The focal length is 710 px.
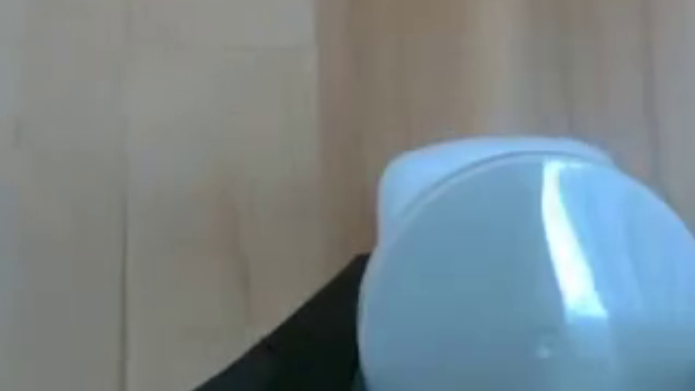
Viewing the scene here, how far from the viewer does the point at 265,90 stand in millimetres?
167

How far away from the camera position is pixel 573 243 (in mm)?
77

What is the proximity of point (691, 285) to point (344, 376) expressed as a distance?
0.040 metres

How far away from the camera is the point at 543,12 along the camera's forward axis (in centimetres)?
16.2

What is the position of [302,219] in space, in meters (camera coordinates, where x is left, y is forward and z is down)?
(0.010, 0.163, 0.005)

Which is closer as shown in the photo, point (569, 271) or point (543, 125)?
point (569, 271)

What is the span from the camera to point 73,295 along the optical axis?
0.167 m

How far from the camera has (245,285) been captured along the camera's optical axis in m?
0.163

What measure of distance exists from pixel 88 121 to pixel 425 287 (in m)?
0.117

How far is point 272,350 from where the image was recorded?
2.96 inches

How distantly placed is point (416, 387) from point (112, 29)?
12.7cm

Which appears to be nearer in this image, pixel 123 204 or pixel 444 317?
pixel 444 317

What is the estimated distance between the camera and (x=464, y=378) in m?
0.077

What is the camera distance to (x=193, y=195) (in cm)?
16.6

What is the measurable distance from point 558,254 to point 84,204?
124 mm

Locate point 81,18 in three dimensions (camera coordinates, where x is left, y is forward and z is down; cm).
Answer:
(6.2, 17.2, -4.2)

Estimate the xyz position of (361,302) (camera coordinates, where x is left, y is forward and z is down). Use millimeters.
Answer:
(-2, 82, 12)

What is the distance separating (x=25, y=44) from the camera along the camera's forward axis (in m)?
0.173

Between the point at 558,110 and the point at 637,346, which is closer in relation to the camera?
the point at 637,346

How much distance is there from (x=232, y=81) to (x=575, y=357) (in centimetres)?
11.4
